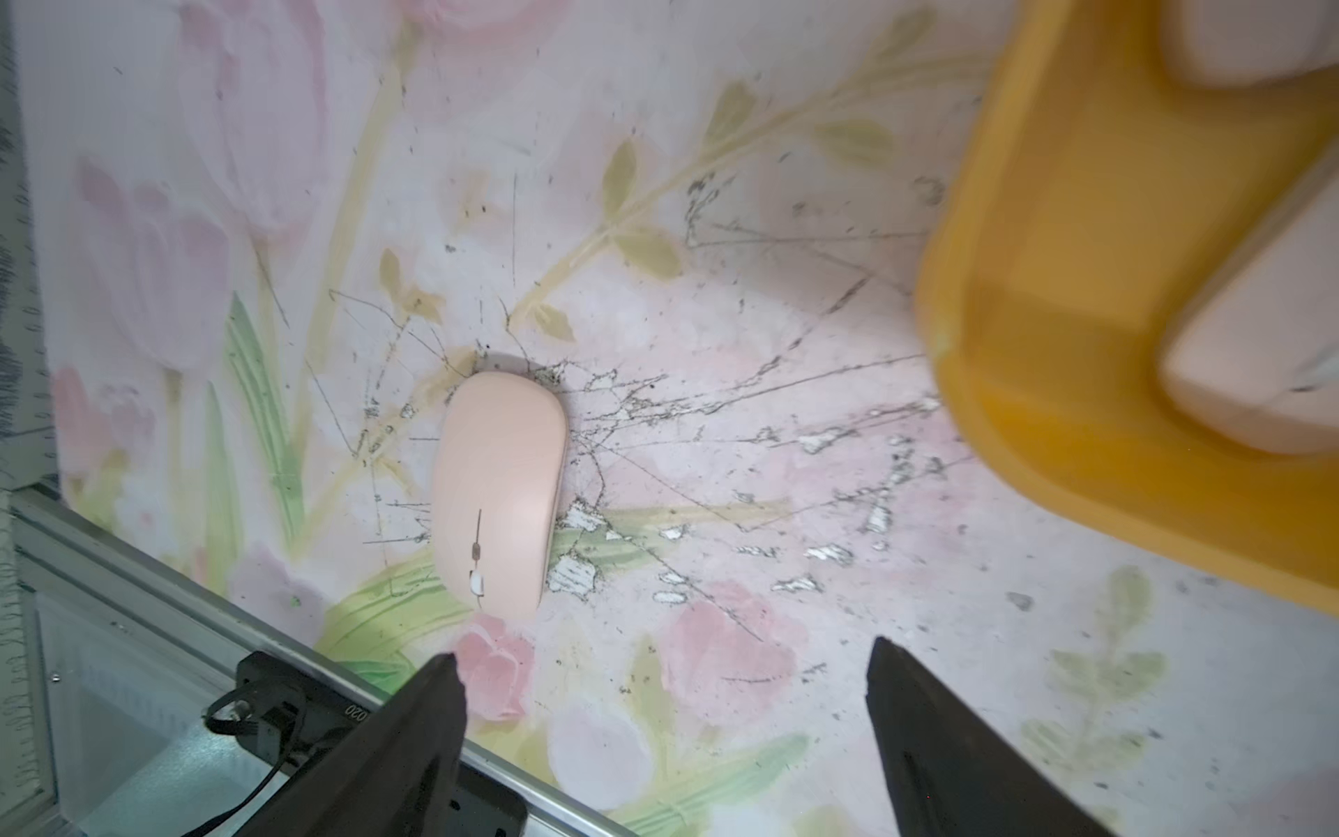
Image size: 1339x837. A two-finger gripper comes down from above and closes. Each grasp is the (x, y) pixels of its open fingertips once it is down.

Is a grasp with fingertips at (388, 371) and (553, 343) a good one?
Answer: No

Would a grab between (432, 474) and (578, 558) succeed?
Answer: Yes

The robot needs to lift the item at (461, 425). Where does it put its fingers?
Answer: [[423, 509], [598, 542]]

